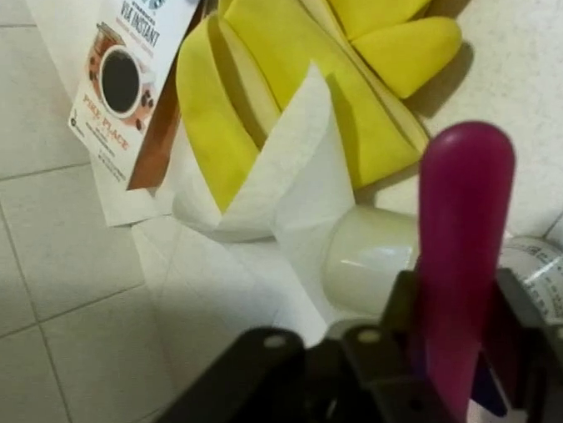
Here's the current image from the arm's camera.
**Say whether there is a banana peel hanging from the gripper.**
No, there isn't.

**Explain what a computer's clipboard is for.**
It temporarily holds text or files you copy or cut so you can paste them elsewhere.

**What's the depth of the magenta utensil located at (465, 183) in this frame in centimetres? Round it. Don't use digits.**
thirteen centimetres

**For my depth test, please say which of the surface at (470, 68) and the surface at (186, 167) is the farther object.**
the surface at (186, 167)

**Please report the distance between the lens and the coffee box located at (122, 79). [centimetres] Round it. Don't use digits.**
forty-four centimetres

**how far apart the magenta utensil located at (465, 183) and the coffee box located at (122, 79)
[centimetres] Round it. Don't use digits.**
thirty-five centimetres

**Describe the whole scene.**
A black gripper holds something with a rounded magenta end above a cluttered pale surface. Nearby are yellow gloves, crumpled white paper, a Starbucks VIA Instant coffee box and a pale, rounded container. Light tiles with dark lines between them run down the left side.

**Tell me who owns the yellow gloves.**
The photo doesn't show who owns the gloves, so I can't tell.

